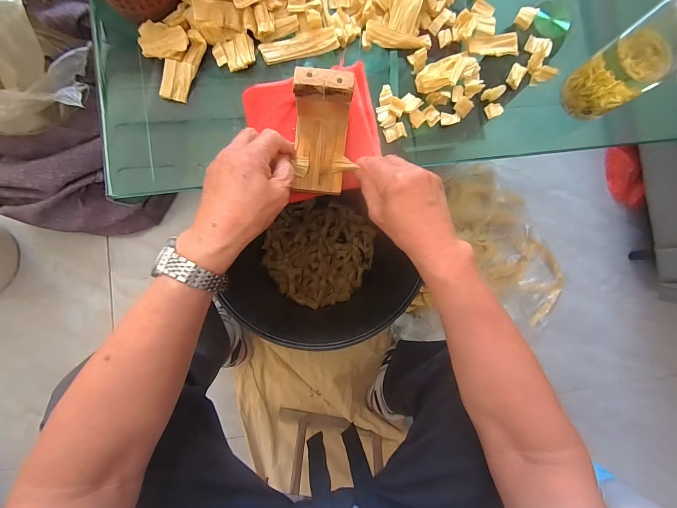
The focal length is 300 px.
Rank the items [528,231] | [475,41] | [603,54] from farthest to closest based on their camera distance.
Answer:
[528,231] > [475,41] > [603,54]

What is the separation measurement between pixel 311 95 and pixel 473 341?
29.5 cm

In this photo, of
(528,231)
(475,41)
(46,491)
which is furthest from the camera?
(528,231)

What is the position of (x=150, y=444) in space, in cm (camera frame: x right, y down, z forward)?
(-16.2, 16.3, 25.7)

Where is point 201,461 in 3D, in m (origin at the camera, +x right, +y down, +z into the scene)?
(-0.163, 0.246, 0.356)

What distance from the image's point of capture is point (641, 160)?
30.50 inches

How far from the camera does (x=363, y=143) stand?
0.375 meters

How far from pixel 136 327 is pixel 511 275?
0.855m

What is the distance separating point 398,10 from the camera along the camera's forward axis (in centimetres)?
37.5

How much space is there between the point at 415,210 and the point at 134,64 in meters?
0.443

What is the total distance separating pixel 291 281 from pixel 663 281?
3.048ft

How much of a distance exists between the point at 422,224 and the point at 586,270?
0.854 m

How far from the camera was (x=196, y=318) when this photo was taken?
0.265 meters

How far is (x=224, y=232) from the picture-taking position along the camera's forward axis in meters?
0.263

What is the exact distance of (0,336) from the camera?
70.2 cm

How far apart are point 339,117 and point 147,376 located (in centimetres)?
32.4

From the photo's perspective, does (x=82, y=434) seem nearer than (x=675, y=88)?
Yes

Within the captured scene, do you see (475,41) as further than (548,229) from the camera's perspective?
No

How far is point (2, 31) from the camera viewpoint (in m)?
0.403

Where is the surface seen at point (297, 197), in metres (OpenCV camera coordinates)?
(-0.051, -0.070, 0.369)

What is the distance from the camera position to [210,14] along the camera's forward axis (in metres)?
0.356

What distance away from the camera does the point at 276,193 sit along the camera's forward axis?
290mm
